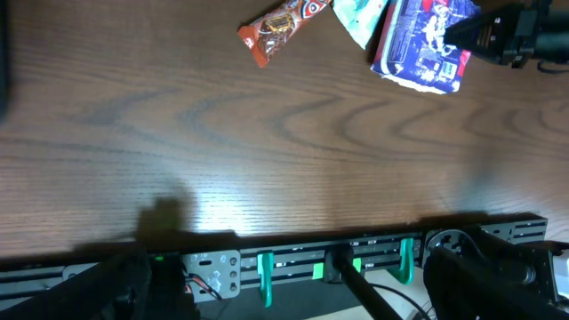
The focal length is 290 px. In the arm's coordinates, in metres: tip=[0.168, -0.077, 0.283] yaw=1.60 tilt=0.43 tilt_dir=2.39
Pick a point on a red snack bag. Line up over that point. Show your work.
Red snack bag: at (265, 35)
Going straight down, the gripper lands at: (215, 151)
Offset right in the picture ≈ 0.060 m
Offset up in the picture ≈ 0.143 m
Picture right, in the arm's axes = (cos(yaw), sin(yaw)) = (cos(1.60), sin(1.60)) = (-0.029, 1.000)
Picture up, in the arm's axes = (-sin(yaw), cos(yaw)) = (-1.000, -0.029)
Move = offset right × picture right + offset up × picture up = 0.060 × (-0.029, 1.000) + 0.143 × (-1.000, -0.029) = (-0.145, 0.056) m
Goal = tip + move = (0.168, -0.077) + (-0.145, 0.056) = (0.023, -0.021) m
Distance to move = √((-0.145)² + 0.056²) = 0.155 m
Lined up before moving (within 0.02 m)? 0.155 ≥ 0.02, so no
